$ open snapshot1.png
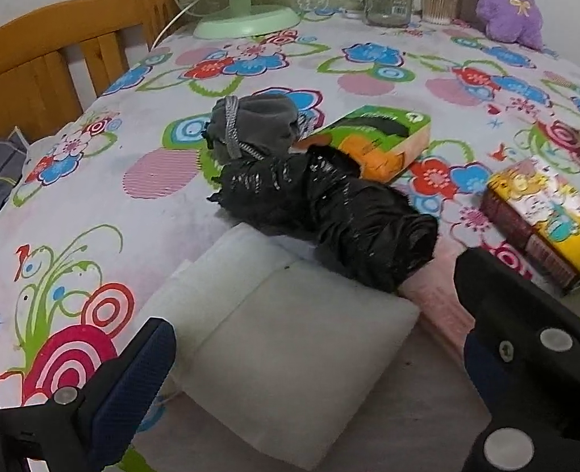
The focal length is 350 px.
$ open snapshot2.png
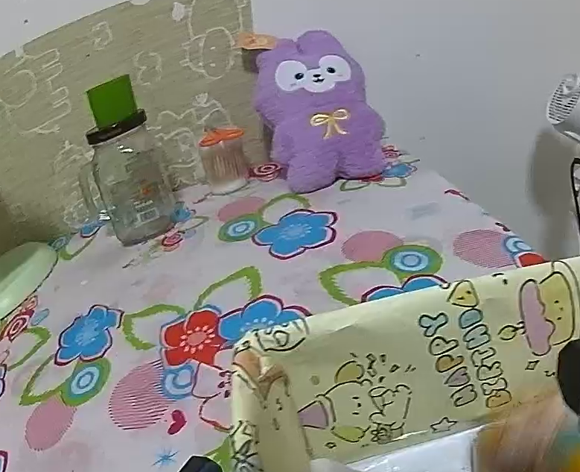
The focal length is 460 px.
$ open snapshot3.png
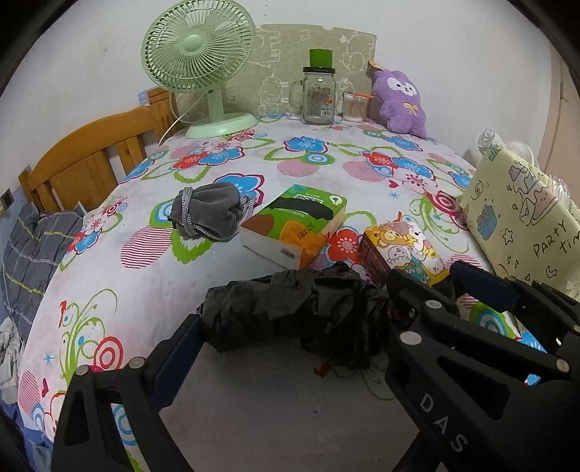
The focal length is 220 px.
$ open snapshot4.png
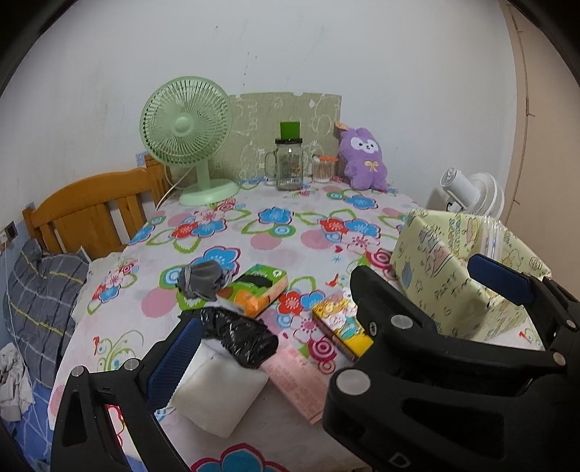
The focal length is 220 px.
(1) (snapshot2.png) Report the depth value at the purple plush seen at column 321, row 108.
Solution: 518 mm
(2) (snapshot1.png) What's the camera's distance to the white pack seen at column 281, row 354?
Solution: 113 mm
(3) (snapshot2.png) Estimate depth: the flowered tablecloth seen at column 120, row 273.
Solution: 470 mm
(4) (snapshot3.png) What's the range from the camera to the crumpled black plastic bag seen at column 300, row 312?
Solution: 96 mm
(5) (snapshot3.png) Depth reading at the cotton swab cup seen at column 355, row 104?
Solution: 458 mm
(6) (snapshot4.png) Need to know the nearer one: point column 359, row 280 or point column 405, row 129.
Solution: point column 359, row 280
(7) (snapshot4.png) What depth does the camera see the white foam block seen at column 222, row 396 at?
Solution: 146 mm
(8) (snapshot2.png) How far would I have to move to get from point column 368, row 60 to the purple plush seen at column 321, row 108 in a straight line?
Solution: 166 mm
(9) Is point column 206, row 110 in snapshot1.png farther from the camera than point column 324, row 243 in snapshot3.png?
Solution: yes
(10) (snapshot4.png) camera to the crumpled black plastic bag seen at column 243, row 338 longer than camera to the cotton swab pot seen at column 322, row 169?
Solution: no
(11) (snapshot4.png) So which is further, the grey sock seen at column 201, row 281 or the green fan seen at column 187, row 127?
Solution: the green fan
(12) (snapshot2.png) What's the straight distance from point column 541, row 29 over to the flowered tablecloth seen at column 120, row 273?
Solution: 712 mm
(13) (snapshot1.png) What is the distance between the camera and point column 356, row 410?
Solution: 114 mm
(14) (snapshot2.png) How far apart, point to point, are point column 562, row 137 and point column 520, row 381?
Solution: 718 mm
